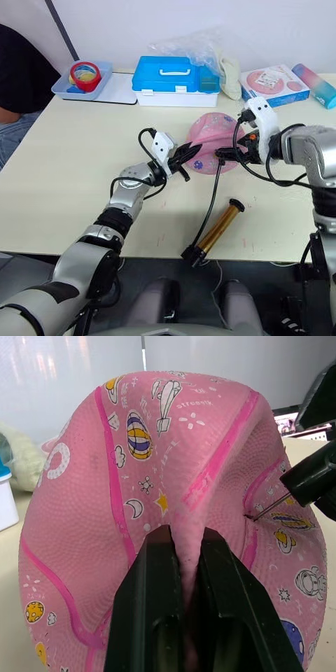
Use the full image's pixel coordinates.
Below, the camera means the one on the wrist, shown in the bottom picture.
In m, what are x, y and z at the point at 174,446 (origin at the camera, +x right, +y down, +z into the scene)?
(0.002, -0.017, 0.084)

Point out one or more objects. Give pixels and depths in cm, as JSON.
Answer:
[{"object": "ball", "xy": [138, 437], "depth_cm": 11.1}]

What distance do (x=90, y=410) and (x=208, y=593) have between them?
9.8cm

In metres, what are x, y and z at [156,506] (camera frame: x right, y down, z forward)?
(-0.004, 0.001, 0.106)

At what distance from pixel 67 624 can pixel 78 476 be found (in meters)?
0.066

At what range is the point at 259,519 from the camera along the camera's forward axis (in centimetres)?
12.9

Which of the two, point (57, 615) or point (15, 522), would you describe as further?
point (15, 522)

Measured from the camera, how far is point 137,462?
0.115 metres

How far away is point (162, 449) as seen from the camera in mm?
90

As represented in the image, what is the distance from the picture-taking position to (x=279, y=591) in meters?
0.101

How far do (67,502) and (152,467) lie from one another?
0.044 metres

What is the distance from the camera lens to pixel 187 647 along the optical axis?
0.217 ft

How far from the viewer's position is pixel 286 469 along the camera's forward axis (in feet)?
0.457

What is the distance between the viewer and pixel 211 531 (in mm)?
83

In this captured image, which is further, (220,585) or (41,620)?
(41,620)

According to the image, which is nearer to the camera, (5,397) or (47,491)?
(47,491)

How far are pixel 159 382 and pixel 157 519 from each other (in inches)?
1.98

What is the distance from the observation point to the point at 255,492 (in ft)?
0.435
